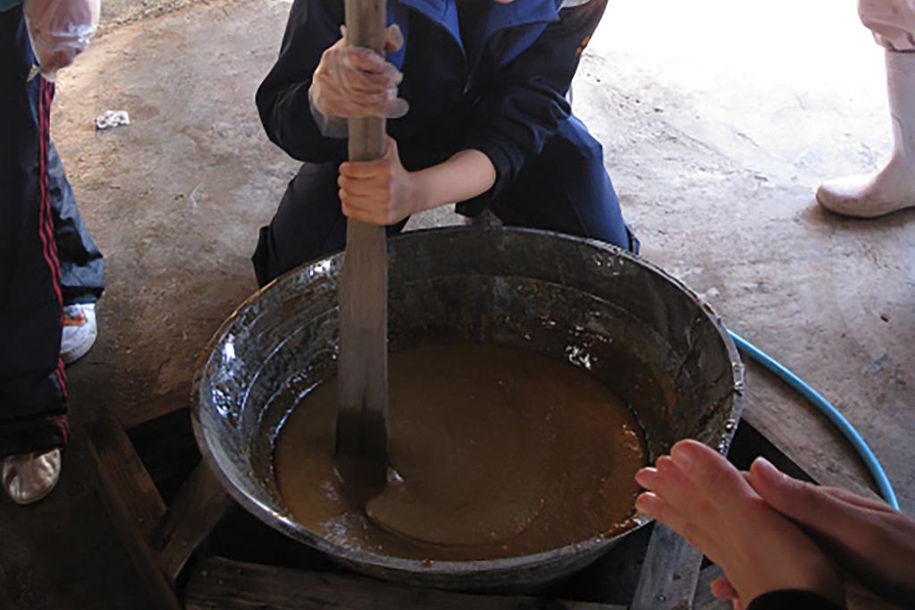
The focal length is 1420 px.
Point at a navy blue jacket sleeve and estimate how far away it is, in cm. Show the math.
Pixel: (793, 602)
Edges: (751, 602), (844, 606)
Size in pixels = √((844 − 751)² + (606 − 602)²) = 93 px
Actual size ≈ 9.7 cm
Depth = focal length × actual size / size in pixels = 1420 × 9.7 / 93 = 148.1 cm
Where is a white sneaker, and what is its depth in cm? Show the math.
Pixel: (78, 332)
Edges: (69, 364), (84, 304)
Size in pixels = √((84 − 69)² + (364 − 304)²) = 62 px
Actual size ≈ 10.2 cm
Depth = focal length × actual size / size in pixels = 1420 × 10.2 / 62 = 233.6 cm
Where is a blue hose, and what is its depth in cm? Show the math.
Pixel: (826, 411)
Edges: (728, 331), (899, 508)
Size in pixels = √((899 − 728)² + (508 − 331)²) = 246 px
Actual size ≈ 37.6 cm
Depth = focal length × actual size / size in pixels = 1420 × 37.6 / 246 = 217.0 cm
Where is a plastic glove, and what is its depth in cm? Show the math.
Pixel: (358, 80)
Edges: (310, 96), (397, 70)
Size in pixels = √((397 − 310)² + (96 − 70)²) = 91 px
Actual size ≈ 11.1 cm
Depth = focal length × actual size / size in pixels = 1420 × 11.1 / 91 = 173.2 cm
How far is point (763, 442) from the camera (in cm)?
208.7
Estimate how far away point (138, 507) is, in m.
1.952
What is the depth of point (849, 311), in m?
2.487
